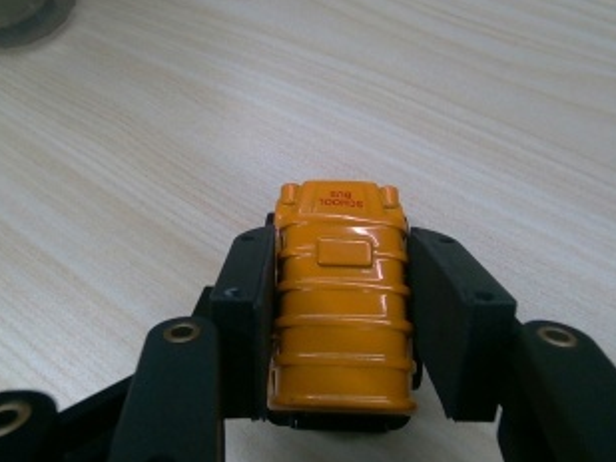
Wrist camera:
### Has the small orange toy school bus near <341, 293> got more than 0.04 meters of space between it and the camera? True or false?
true

### Checking: how far is the point at <463, 202> from my camera right now (metres)?
0.141 meters

### What's the camera's distance to the point at <12, 233> (metres)?
0.141 meters

